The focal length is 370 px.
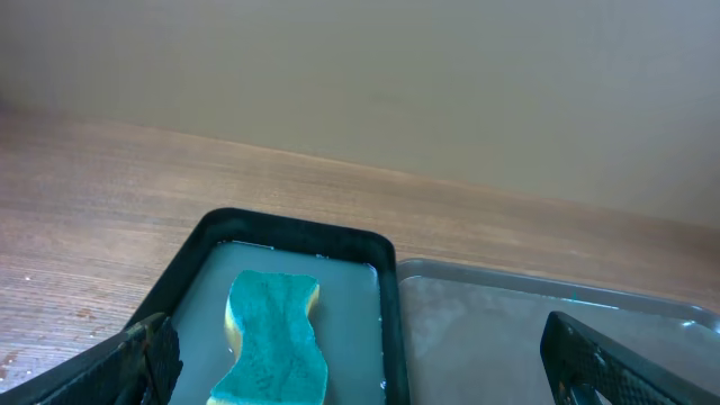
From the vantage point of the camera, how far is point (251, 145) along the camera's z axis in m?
0.609

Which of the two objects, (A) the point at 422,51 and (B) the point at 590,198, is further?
(B) the point at 590,198

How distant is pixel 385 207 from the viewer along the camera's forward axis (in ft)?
1.681

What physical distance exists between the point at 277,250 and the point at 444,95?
0.362 m

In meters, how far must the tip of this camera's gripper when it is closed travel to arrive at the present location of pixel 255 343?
0.179

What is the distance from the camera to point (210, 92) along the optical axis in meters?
0.568

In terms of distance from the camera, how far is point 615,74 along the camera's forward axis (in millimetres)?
553

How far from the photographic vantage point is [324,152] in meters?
0.620

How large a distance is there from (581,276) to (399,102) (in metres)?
0.351

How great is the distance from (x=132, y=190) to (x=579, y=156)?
0.681 meters

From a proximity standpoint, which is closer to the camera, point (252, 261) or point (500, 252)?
point (252, 261)

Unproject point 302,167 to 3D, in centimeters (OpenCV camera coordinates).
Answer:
(-9.1, -5.7, 57.4)

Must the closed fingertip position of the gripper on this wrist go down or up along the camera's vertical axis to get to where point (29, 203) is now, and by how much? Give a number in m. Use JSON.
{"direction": "up", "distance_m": 0.034}

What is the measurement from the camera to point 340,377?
271 mm

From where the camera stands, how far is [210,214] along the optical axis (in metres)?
0.349

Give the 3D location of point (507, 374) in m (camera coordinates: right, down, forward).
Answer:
(0.124, 0.144, 0.305)

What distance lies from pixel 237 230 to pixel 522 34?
475mm

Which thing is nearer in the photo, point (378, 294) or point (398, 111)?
point (378, 294)

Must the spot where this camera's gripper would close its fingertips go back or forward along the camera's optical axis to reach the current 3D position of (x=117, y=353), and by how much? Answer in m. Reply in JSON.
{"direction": "back", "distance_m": 0.022}

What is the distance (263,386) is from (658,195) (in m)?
0.760

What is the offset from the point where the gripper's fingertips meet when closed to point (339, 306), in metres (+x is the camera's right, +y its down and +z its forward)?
(-0.018, 0.060, 0.236)

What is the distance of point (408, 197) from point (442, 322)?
9.60 inches

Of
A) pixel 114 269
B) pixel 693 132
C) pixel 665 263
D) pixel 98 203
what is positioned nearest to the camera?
pixel 114 269

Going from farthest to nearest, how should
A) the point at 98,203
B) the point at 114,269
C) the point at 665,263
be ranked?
1. the point at 665,263
2. the point at 98,203
3. the point at 114,269

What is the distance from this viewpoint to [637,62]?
543mm

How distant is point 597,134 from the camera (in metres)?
0.602

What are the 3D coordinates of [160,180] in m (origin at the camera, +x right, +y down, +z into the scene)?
(-0.254, -0.029, 0.462)
